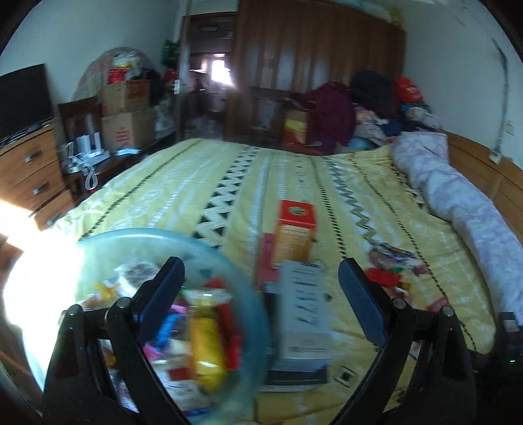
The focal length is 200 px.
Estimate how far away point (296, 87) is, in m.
1.754
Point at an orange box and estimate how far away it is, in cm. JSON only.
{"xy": [296, 220], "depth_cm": 36.3}
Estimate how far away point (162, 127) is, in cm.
171.3
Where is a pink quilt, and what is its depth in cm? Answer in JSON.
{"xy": [420, 154], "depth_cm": 84.8}
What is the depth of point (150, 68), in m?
1.679
